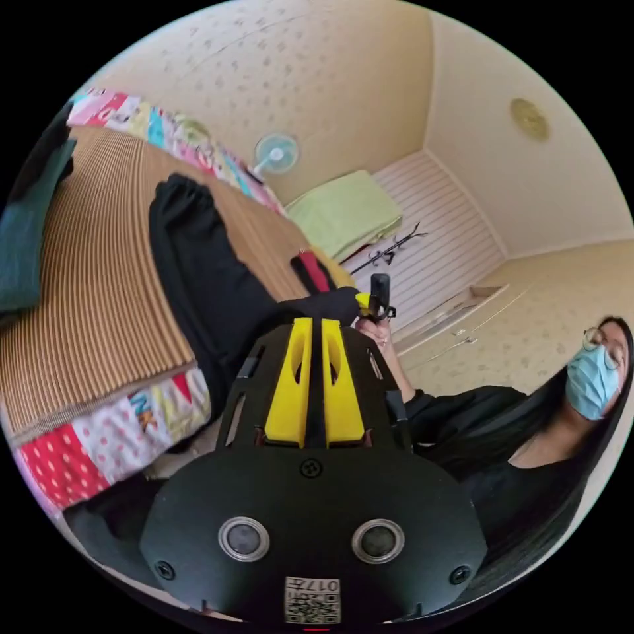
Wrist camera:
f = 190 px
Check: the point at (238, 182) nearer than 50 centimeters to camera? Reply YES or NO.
NO
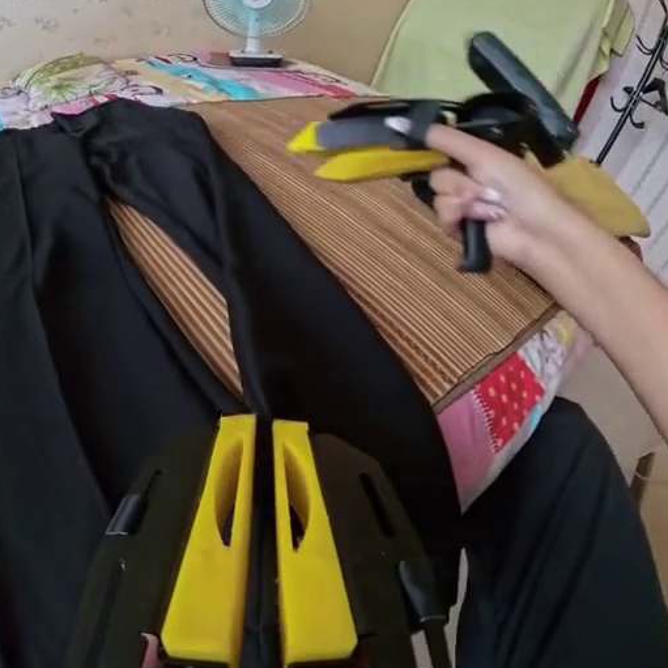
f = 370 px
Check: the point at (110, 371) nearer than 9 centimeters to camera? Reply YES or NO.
NO
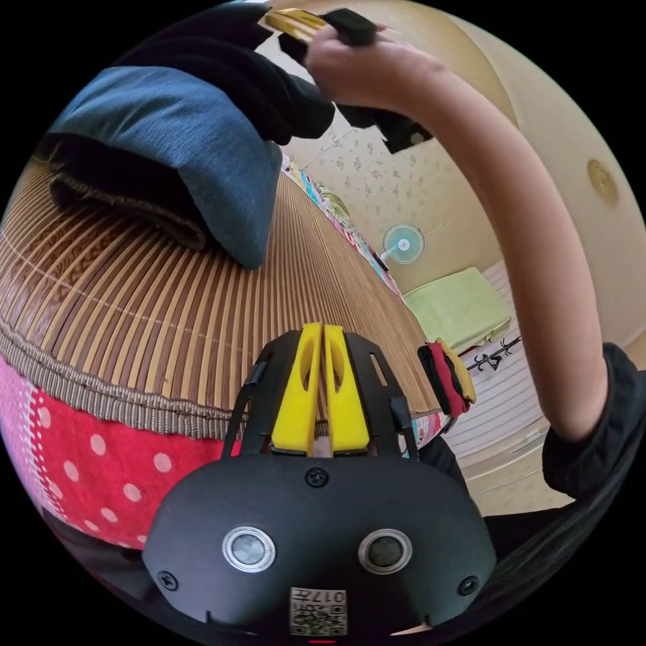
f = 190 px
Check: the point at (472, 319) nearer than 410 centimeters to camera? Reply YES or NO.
YES
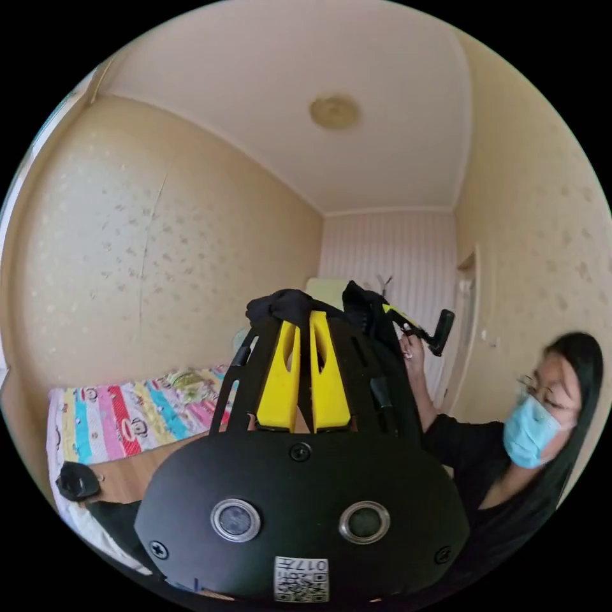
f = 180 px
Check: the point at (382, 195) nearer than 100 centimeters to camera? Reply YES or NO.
NO
